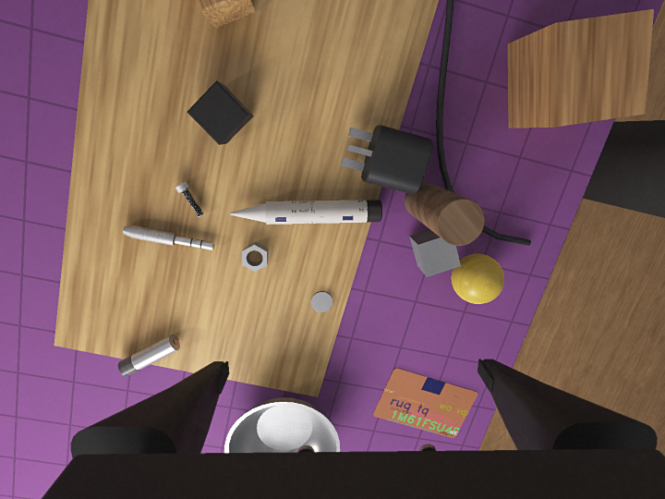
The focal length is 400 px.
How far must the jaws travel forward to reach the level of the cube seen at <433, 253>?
Approximately 13.6 cm
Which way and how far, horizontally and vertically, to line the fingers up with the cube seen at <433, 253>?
6.8 cm to the right; 1.0 cm up
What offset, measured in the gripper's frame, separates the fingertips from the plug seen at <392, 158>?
3.3 cm to the right; 8.1 cm up; 12.7 cm forward
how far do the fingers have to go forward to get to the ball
Approximately 12.8 cm
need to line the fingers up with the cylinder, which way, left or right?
Right
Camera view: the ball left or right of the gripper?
Right
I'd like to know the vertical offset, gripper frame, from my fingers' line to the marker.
4.1 cm up
